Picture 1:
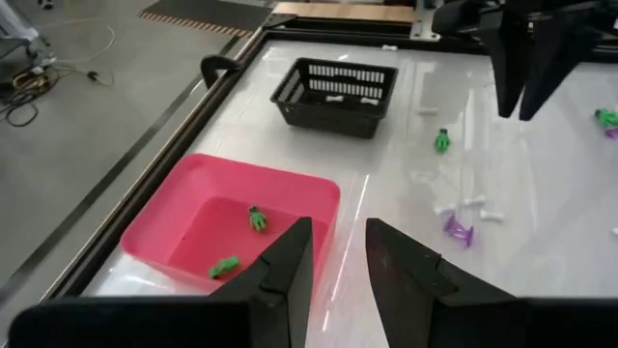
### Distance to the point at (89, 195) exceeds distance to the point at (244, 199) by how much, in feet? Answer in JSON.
{"value_ft": 3.9}

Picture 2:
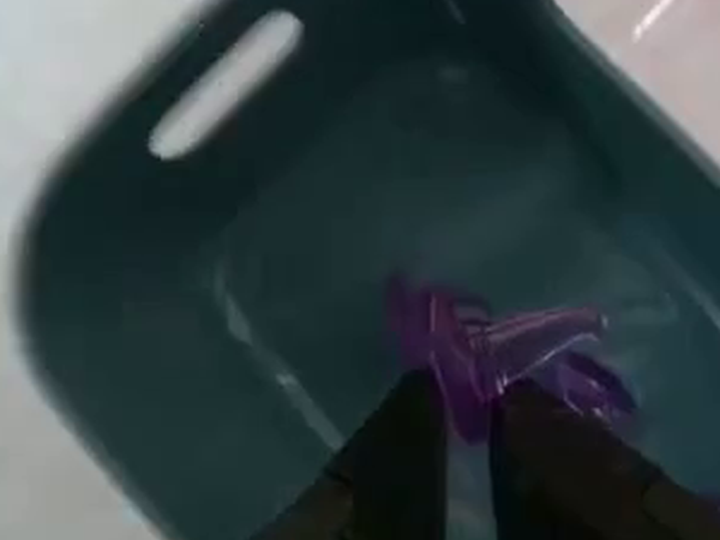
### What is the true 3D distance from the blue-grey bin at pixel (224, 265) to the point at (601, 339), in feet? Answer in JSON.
{"value_ft": 0.3}

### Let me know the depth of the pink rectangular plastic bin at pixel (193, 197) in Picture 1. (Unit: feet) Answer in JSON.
{"value_ft": 1.2}

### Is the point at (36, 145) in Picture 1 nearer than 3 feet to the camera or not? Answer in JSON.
{"value": false}

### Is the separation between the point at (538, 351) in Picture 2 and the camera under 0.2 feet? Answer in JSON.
{"value": false}

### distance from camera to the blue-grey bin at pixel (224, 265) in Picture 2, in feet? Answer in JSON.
{"value_ft": 0.6}

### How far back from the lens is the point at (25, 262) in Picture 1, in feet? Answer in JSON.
{"value_ft": 4.4}

